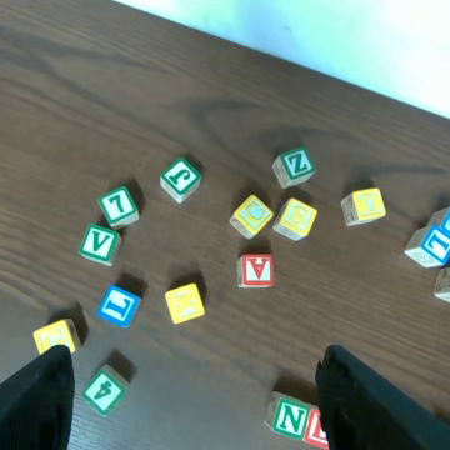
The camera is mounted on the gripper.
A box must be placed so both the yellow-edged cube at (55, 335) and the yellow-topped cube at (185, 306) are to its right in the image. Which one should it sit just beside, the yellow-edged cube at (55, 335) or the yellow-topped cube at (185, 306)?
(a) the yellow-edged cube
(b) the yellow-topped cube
a
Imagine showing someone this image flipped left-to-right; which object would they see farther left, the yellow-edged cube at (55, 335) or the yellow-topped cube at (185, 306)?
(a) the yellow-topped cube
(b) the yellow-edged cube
a
